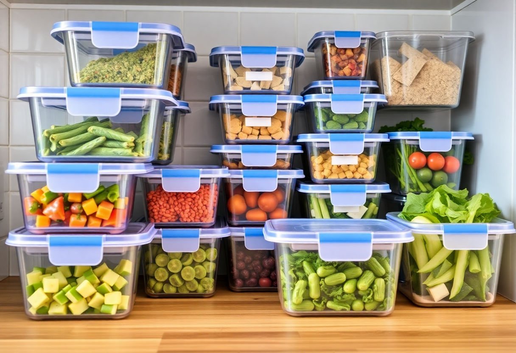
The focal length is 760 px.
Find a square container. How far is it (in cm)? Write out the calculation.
Pixel: (96, 123)
Endpoints: (33, 121), (161, 124)
Span in pixels = √((161 − 33)² + (124 − 121)²) = 128 px
Real span ≈ 16.1 cm
Distance from the camera = focal length × real span ÷ span in pixels = 760 × 16.1 ÷ 128 = 95.6 cm
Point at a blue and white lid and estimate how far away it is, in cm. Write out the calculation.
Pixel: (337, 235)
Endpoints: (263, 231), (413, 239)
Span in pixels = √((413 − 263)² + (239 − 231)²) = 150 px
Real span ≈ 18.4 cm
Distance from the camera = focal length × real span ÷ span in pixels = 760 × 18.4 ÷ 150 = 93.2 cm
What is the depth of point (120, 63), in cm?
98.0
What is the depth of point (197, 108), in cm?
117.5
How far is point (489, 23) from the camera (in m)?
1.070
